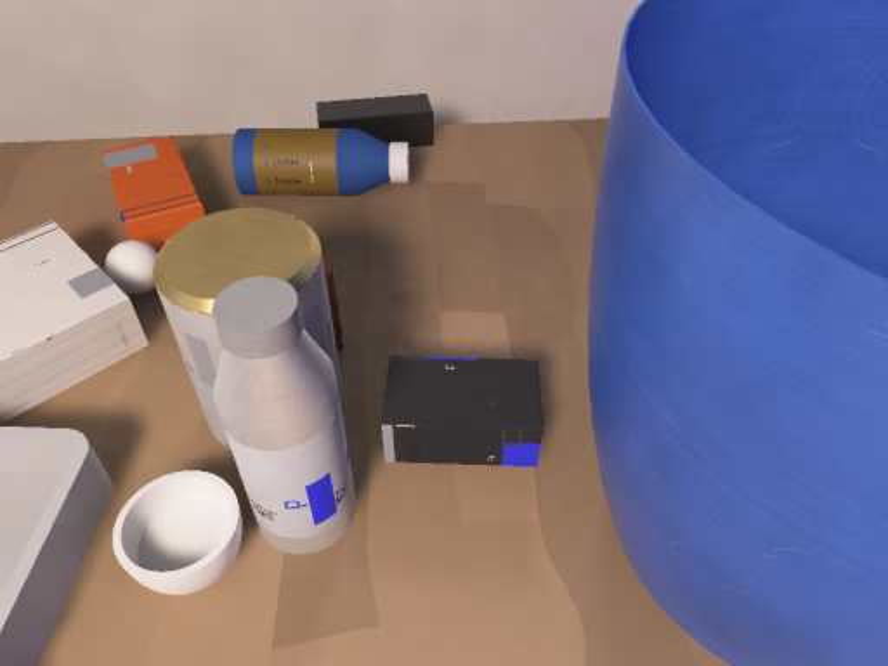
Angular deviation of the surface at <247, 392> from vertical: 22 deg
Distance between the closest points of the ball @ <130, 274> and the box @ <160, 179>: 4 millimetres
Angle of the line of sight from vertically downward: 45 deg
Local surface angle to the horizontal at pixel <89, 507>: 90 deg
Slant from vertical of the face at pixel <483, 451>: 0 deg
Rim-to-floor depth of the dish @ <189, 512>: 17 millimetres
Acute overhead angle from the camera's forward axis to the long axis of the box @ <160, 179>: 26 deg
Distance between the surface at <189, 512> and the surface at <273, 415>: 112 millimetres
